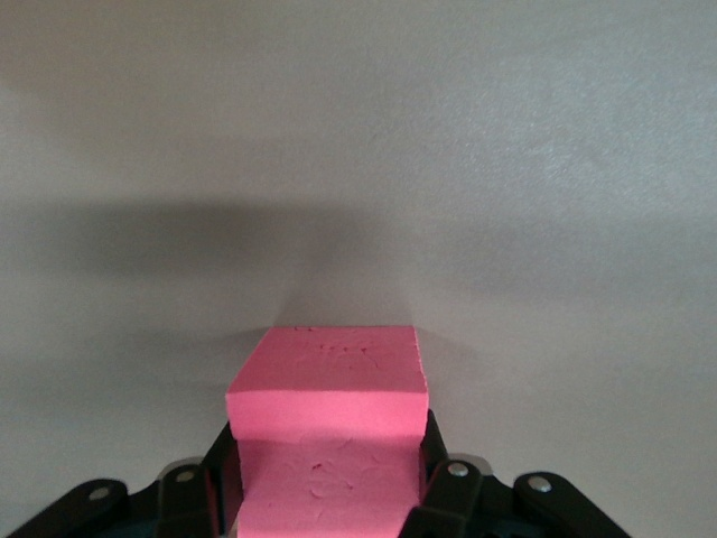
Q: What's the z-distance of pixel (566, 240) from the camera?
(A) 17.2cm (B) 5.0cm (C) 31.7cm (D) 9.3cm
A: (A)
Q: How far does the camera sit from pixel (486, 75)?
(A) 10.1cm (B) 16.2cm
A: (B)
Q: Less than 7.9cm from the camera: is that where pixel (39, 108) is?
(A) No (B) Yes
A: (A)
